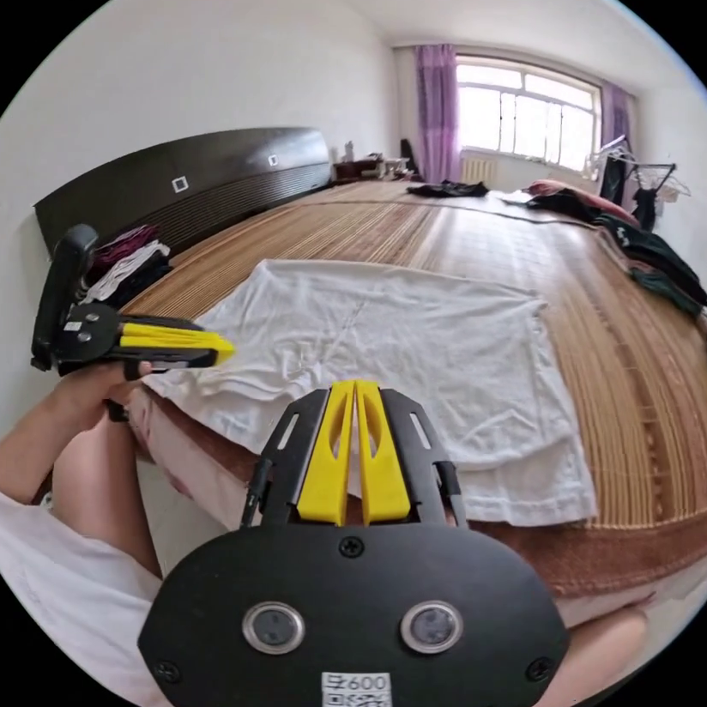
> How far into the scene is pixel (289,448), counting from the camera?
About 7.7 centimeters from the camera.
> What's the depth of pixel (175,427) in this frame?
Looks like 27.4 centimeters.
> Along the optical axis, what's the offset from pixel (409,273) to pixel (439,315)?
Close to -9.7 centimeters.
